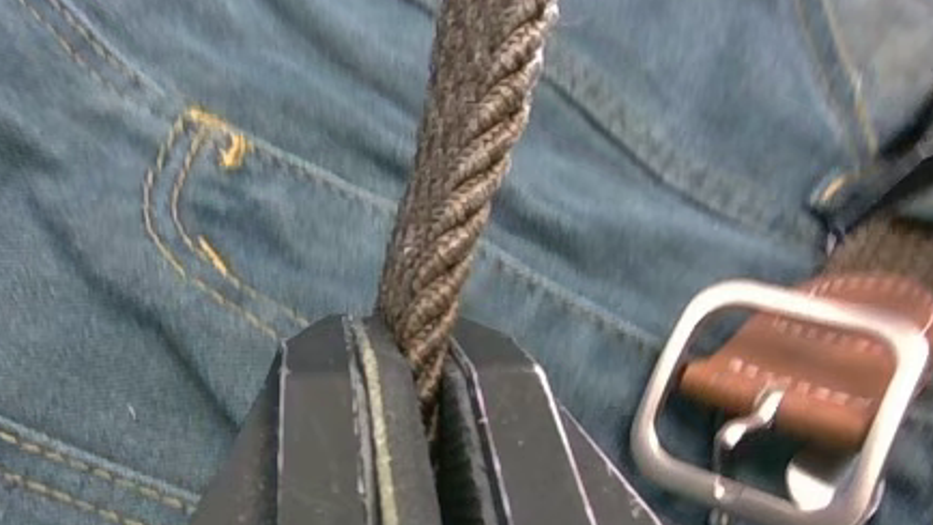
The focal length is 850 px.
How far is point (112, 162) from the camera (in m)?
0.196
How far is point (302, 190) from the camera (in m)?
0.208
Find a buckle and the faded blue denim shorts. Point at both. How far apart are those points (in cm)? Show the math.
Buckle: pixel (824, 513), depth ≈ 15.7 cm
Faded blue denim shorts: pixel (50, 78), depth ≈ 20.3 cm
Offset across the image ≈ 18.6 cm
Depth offset = 20.3 - 15.7 = 4.6 cm
Total distance = √(offset across the image² + depth offset²) = √(18.6² + 4.6²) = 19.2 cm
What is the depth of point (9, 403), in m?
0.158
